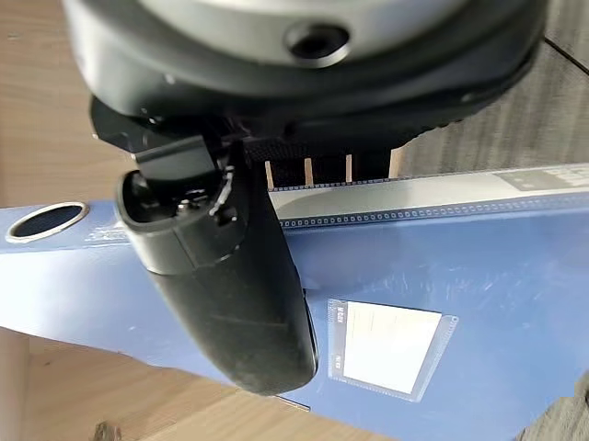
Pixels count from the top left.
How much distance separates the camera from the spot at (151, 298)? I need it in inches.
Depth: 4.8 inches.
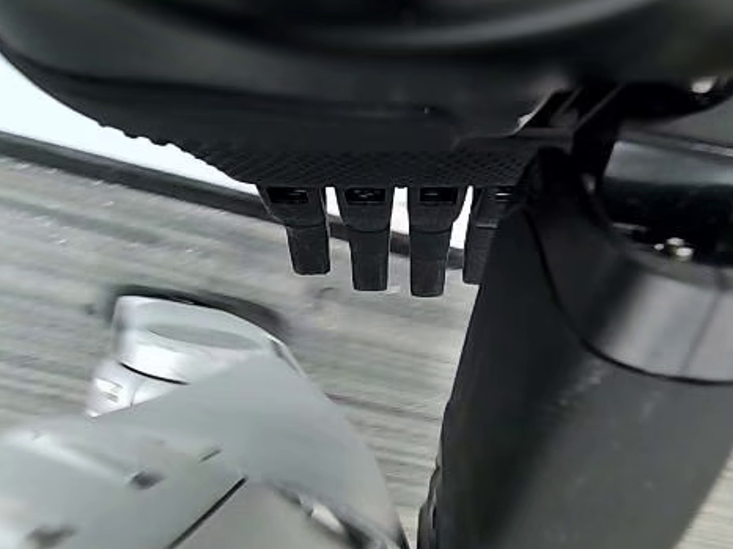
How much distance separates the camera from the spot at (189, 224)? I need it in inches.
Depth: 22.9 inches.
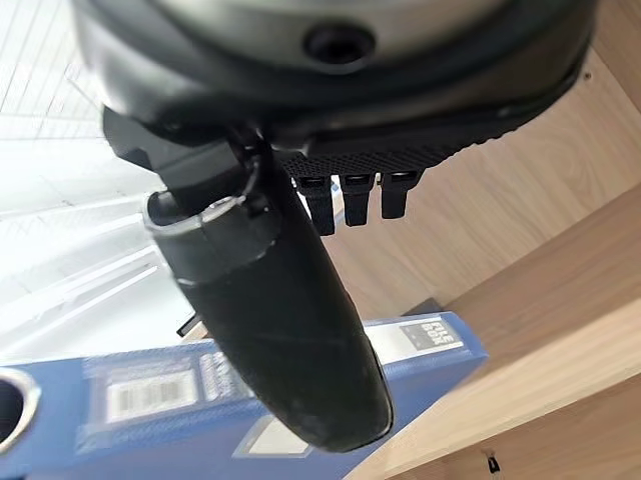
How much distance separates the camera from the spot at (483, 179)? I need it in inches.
Depth: 20.0 inches.
